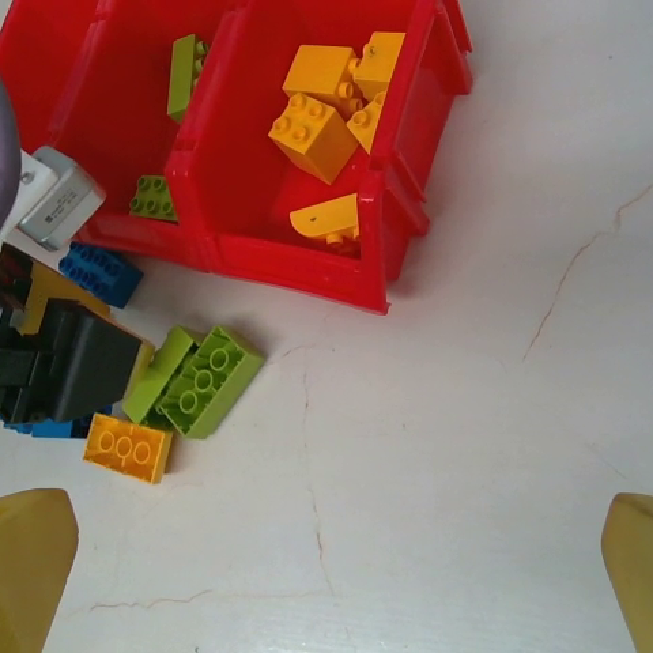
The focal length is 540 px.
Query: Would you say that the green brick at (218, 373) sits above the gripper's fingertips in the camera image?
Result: Yes.
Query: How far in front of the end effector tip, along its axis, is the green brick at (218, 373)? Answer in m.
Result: 0.204 m.
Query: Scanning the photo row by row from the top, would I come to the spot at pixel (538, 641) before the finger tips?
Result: No.
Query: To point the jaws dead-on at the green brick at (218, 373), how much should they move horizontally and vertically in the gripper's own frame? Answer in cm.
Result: Left by 7.1 cm and down by 9.7 cm.
